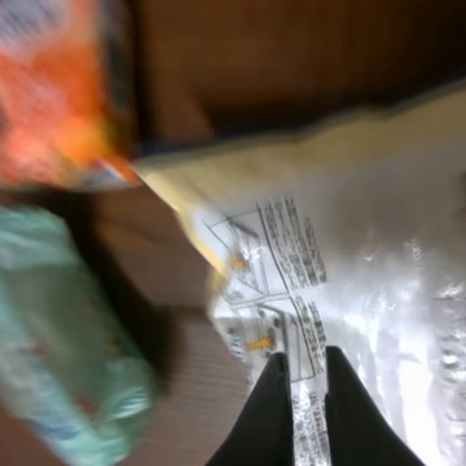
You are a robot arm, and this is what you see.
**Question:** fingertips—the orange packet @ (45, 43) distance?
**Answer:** 143 mm

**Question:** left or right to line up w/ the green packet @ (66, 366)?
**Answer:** left

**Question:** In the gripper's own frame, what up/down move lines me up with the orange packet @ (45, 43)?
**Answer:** up 70 mm

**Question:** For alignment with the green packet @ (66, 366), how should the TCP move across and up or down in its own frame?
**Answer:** left 87 mm, down 42 mm

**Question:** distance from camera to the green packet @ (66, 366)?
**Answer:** 159 mm

